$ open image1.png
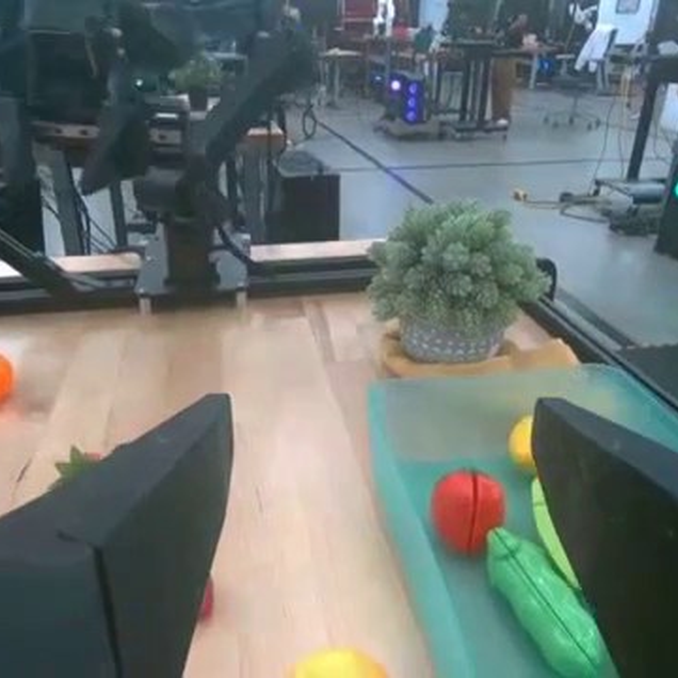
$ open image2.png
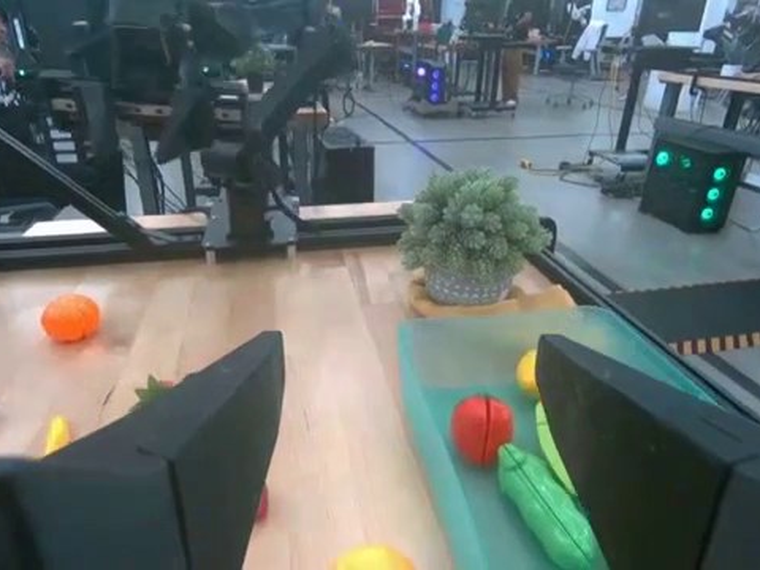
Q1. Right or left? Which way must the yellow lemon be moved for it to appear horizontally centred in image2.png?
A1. Left.

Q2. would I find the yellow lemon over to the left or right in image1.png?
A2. Right.

